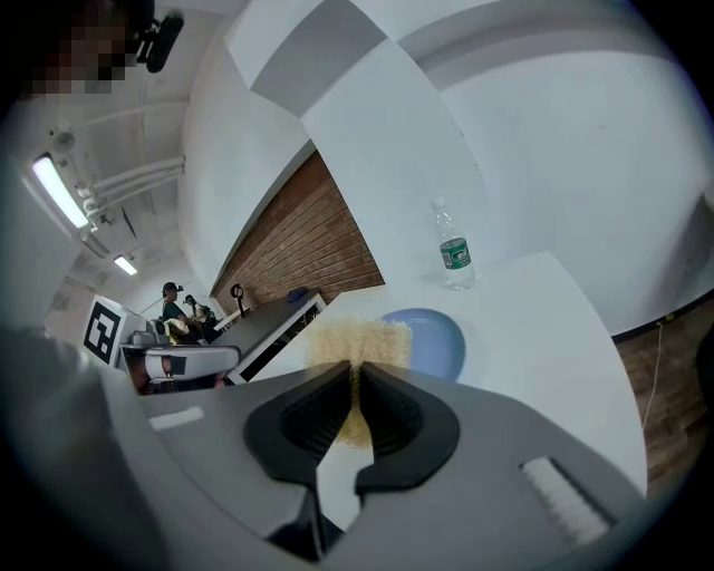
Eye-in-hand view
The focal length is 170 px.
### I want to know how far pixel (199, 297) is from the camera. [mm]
around 3796 mm

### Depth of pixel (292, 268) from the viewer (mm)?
around 1260 mm

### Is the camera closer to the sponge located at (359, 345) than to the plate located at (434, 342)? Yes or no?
yes

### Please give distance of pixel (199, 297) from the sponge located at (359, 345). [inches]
around 229.6 in

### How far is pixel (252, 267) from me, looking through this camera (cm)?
around 163.0 cm

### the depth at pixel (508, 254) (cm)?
around 37.9 cm

